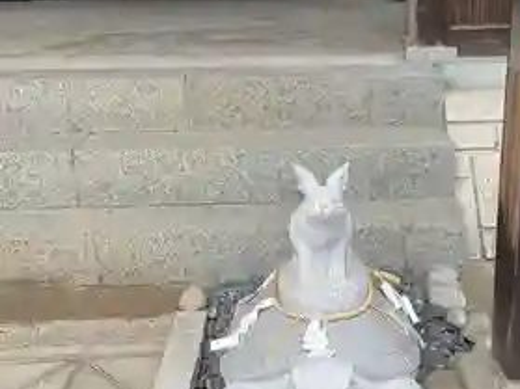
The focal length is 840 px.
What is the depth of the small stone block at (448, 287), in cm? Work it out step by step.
Edge pixels: (446, 265), (446, 310)
Real size: about 19.2 cm
Size in pixels = 310 - 265 = 45 px
Depth = focal length * real size / size in pixels = 840 * 19.2 / 45 = 358.4 cm
